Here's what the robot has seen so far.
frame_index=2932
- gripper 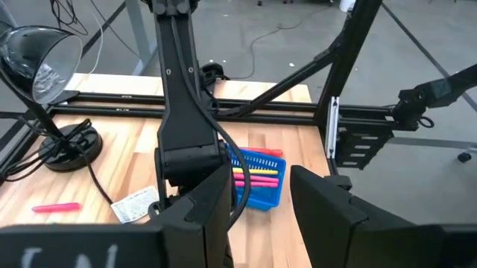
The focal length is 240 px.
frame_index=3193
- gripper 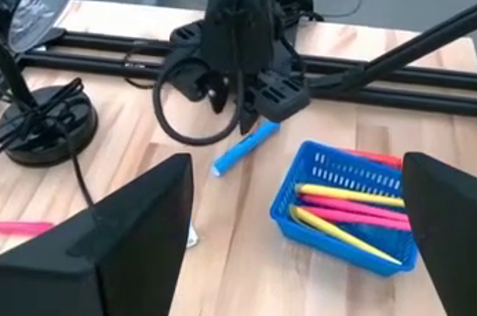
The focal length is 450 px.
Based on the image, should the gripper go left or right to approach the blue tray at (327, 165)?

right

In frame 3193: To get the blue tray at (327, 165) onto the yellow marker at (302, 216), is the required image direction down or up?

down

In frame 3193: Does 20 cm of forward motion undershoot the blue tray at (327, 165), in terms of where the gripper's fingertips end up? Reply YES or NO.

YES

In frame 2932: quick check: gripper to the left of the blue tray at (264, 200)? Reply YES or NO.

YES

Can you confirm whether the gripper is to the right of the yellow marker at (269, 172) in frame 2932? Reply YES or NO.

NO

